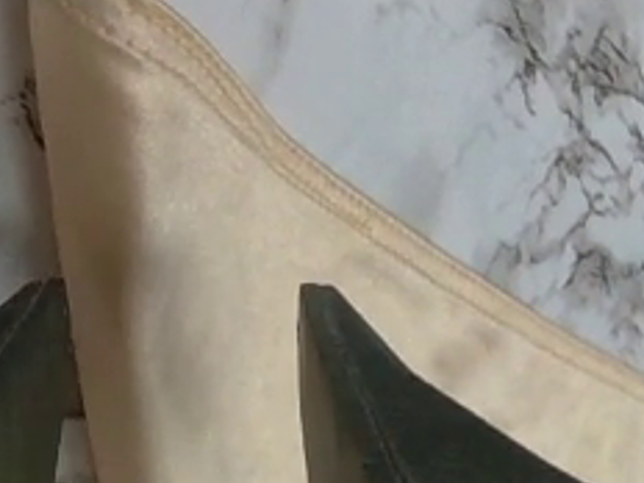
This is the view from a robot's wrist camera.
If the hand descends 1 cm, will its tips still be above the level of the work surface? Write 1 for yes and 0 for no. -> 1
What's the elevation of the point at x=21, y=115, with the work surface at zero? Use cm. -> 0
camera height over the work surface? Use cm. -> 14
